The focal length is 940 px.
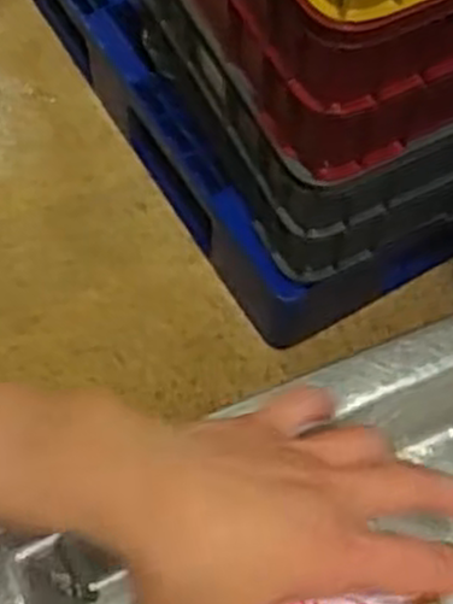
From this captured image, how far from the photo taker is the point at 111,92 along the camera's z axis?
1.513m

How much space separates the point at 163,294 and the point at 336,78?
56.6 centimetres

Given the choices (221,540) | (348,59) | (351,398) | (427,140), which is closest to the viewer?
(221,540)

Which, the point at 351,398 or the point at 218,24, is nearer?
the point at 351,398

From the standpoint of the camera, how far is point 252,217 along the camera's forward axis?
4.166 ft

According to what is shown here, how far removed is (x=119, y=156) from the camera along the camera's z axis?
1548 mm

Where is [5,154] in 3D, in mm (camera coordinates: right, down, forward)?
(-371, -246, 1547)

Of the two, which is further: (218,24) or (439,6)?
(218,24)

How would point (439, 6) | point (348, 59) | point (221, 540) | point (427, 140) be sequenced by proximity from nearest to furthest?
point (221, 540)
point (439, 6)
point (348, 59)
point (427, 140)

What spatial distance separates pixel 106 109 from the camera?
1541mm

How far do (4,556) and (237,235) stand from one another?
904mm

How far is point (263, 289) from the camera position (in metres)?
1.352

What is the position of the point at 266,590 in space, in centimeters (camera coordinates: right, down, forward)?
(1.4, 10.1, 34.5)

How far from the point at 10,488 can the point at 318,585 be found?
0.416 feet

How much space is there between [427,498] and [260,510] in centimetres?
9.1

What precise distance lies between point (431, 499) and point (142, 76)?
113.9cm

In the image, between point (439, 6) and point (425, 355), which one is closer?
point (425, 355)

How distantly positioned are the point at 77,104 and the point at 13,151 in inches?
5.46

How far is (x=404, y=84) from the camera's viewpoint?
923mm

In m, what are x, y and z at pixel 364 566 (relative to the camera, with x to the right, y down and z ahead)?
(0.052, 0.099, 0.369)

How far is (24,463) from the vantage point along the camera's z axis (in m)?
0.305

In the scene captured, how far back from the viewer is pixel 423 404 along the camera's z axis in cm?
49.0

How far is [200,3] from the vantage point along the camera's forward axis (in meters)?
1.053
